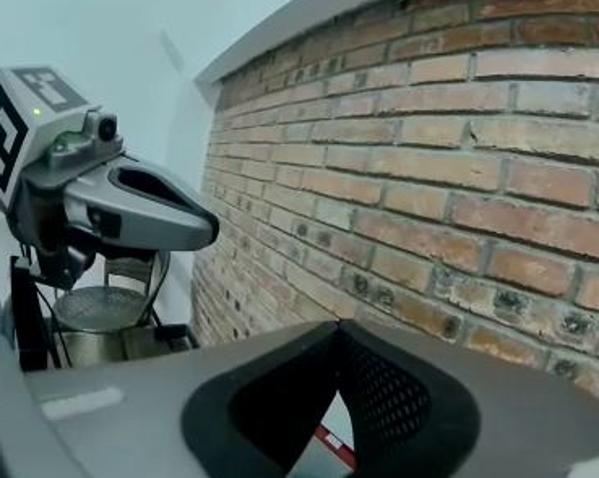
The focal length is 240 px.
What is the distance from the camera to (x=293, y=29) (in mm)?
532

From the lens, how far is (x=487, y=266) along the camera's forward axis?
279 mm

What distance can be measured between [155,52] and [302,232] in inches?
47.78

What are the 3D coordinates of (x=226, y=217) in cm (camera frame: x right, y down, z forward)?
(-28.7, -7.9, 95.9)

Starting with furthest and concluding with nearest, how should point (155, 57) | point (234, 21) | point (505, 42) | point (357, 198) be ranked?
point (155, 57)
point (234, 21)
point (357, 198)
point (505, 42)

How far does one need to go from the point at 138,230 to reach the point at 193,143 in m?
1.213

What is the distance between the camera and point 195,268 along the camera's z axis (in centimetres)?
129.8

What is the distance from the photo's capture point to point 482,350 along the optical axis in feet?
0.926

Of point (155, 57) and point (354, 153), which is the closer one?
point (354, 153)

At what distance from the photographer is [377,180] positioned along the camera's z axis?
0.423 meters

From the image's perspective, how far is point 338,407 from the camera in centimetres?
48.0

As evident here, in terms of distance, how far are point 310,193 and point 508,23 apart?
1.693ft

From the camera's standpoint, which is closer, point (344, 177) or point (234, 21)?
point (344, 177)

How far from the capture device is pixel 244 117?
34.56 inches

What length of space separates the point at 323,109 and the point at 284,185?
0.225m

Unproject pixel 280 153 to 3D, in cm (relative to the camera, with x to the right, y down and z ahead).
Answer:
(-6.0, -24.3, 67.2)

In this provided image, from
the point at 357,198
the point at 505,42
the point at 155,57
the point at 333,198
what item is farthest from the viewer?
the point at 155,57

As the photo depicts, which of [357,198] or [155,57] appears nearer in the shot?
[357,198]

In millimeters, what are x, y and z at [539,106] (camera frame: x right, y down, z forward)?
(316, -171, 200)

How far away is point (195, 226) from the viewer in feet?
0.544

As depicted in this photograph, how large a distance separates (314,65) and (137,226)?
0.629 meters

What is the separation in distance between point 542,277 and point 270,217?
63.1cm

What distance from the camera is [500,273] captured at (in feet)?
0.870
